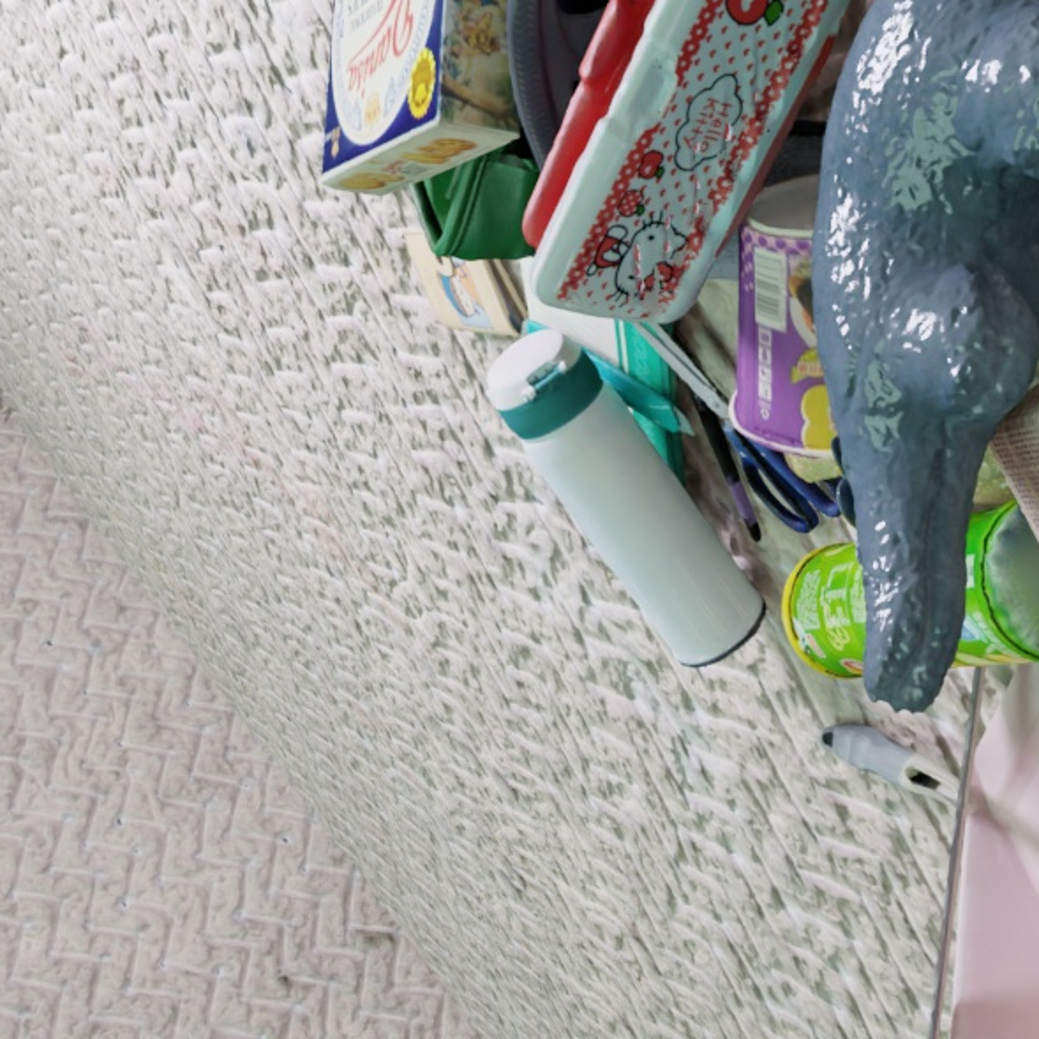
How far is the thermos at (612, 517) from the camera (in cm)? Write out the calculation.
Edge pixels: (514, 342), (731, 651)
Physical size parallel to the image plane ≈ 22.6 cm
Size in the image = sqrt((731 - 514)^2 + (651 - 342)^2) = 378 px
Focal length ≈ 1620 px
Depth = focal length * physical size / size in the image = 1620 * 22.6 / 378 = 96.9 cm
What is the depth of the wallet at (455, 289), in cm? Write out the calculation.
Edge pixels: (401, 232), (518, 334)
Physical size parallel to the image plane ≈ 10.7 cm
Size in the image = sqrt((518 - 401)^2 + (334 - 232)^2) = 155 px
Depth = focal length * physical size / size in the image = 1620 * 10.7 / 155 = 111.8 cm
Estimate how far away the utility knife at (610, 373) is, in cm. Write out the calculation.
Edge pixels: (532, 319), (684, 434)
Physical size parallel to the image plane ≈ 11.5 cm
Size in the image = sqrt((684 - 532)^2 + (434 - 319)^2) = 191 px
Depth = focal length * physical size / size in the image = 1620 * 11.5 / 191 = 97.5 cm
